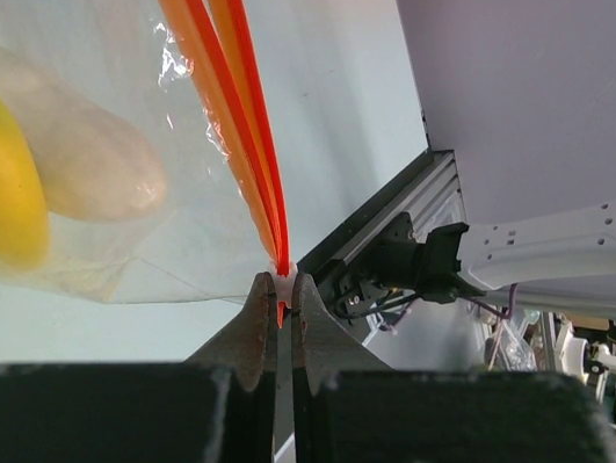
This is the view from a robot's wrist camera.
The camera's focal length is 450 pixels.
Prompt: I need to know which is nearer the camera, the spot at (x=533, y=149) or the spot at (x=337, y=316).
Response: the spot at (x=337, y=316)

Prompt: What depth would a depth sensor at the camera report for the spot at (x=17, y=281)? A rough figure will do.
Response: 29 cm

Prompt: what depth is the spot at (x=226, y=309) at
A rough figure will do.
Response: 44 cm

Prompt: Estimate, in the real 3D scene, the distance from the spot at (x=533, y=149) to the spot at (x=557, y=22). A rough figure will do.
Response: 19 cm

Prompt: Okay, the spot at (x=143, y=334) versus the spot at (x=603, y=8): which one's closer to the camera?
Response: the spot at (x=143, y=334)

